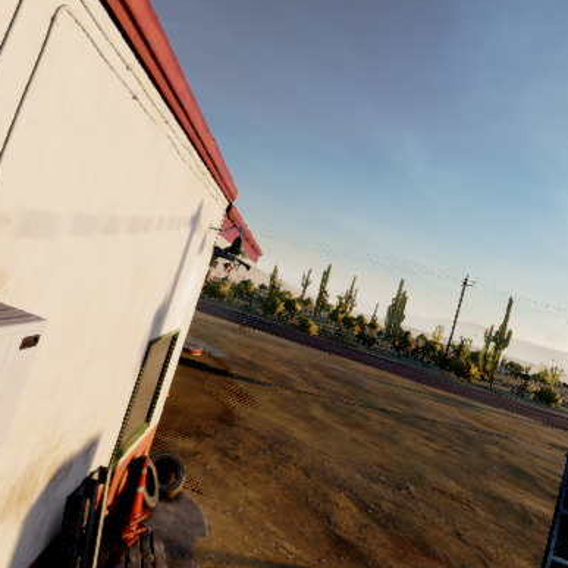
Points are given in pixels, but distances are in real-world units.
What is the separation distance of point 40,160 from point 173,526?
6292mm

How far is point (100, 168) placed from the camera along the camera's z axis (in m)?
2.84

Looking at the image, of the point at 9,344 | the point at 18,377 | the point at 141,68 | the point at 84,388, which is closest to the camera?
the point at 9,344

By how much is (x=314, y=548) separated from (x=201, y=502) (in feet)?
6.10

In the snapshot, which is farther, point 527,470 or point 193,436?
point 527,470

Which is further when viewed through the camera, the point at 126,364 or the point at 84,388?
the point at 126,364

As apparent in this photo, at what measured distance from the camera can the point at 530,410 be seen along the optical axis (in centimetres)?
3470

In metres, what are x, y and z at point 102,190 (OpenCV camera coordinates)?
(-1.23, -0.63, 2.97)

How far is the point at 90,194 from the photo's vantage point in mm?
2824

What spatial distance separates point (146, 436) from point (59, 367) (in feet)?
15.5

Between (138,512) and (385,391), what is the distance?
748 inches

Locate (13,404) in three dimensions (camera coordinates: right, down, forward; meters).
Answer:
(-1.12, 0.49, 1.91)

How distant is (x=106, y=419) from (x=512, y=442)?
2035 cm

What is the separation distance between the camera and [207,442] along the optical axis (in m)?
10.5

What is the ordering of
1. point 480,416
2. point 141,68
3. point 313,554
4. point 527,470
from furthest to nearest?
point 480,416
point 527,470
point 313,554
point 141,68

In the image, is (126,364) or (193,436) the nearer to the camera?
(126,364)

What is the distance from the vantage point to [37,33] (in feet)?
5.88

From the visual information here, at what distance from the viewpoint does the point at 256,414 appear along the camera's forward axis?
13.8 meters

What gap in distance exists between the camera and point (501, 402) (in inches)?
1314

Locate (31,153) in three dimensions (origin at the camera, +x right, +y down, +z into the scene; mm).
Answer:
(-1217, -628, 2066)

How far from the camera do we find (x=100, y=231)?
318 cm

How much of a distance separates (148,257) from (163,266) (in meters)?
0.68

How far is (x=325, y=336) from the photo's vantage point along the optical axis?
41474 mm
